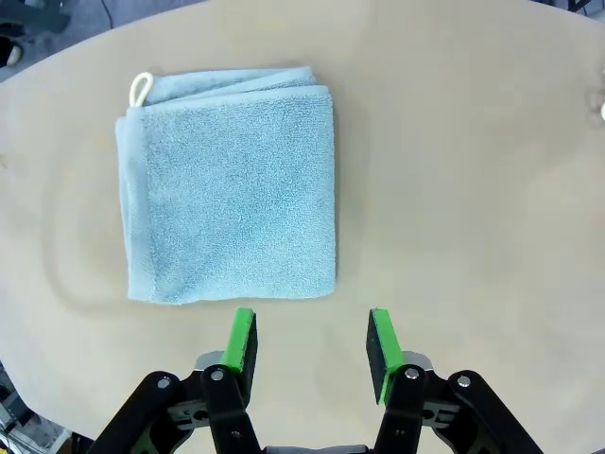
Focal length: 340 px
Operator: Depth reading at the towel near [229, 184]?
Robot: 276 millimeters
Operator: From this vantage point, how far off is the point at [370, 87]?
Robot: 237 millimeters
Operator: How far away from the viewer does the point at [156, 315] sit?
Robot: 336 millimeters
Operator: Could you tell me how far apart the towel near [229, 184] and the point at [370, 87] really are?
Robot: 136 millimeters
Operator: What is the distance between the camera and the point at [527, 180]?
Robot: 239 millimeters
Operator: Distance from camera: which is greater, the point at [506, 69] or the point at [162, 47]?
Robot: the point at [162, 47]
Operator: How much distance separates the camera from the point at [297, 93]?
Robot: 240 millimeters
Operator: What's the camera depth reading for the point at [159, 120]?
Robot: 263 millimeters
